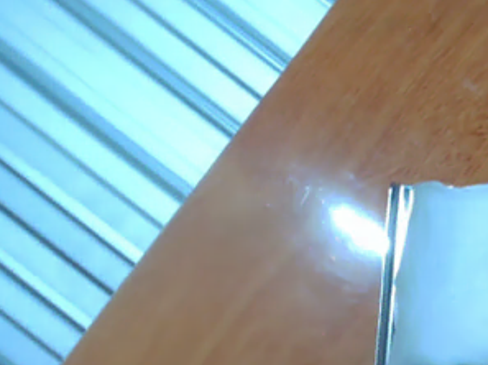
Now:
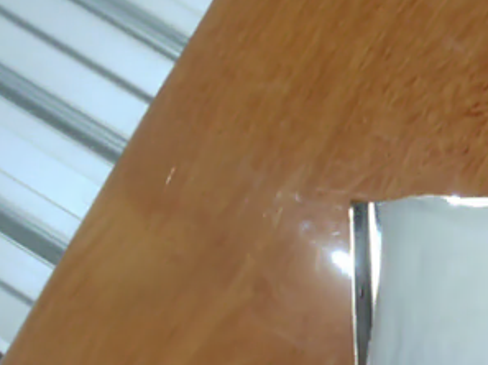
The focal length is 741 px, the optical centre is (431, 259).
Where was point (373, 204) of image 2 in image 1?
[404, 186]
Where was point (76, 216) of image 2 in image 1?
[200, 170]
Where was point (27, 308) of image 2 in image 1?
[157, 230]
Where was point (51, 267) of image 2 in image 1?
[179, 204]
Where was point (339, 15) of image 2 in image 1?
[394, 56]
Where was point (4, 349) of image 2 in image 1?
[136, 259]
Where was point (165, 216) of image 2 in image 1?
[260, 178]
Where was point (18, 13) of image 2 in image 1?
[173, 27]
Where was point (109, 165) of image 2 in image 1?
[226, 138]
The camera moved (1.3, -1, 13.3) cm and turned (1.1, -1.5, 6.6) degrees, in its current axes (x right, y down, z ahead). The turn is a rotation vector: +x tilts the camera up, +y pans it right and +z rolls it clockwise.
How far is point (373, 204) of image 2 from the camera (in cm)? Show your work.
Same point in image 1: (404, 186)
Lens distortion: small
With the camera's turn undone = (404, 186) rotated by (-1.1, 1.5, -6.6) degrees = (416, 203)
Parallax in x = 416 - 373 = 43 px
Pixels from centre = 416 - 431 = -15 px
Depth = (focal length * move right - pixels from centre * move ahead) / parallax = (741 * 1.3 - (-15) * 13.3) / 43 = (963.3 - (-199.5)) / 43 = 1162.8 / 43 = 27.0 cm
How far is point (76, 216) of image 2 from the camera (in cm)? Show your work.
Same point in image 1: (200, 170)
Lens distortion: small
With the camera's turn undone = (200, 170) rotated by (-1.1, 1.5, -6.6) degrees = (214, 211)
Parallax in x = 214 - 76 = 138 px
Pixels from centre = 214 - 431 = -217 px
Depth = (focal length * move right - pixels from centre * move ahead) / parallax = (741 * 1.3 - (-217) * 13.3) / 138 = (963.3 - (-2886.1)) / 138 = 3849.4 / 138 = 27.9 cm
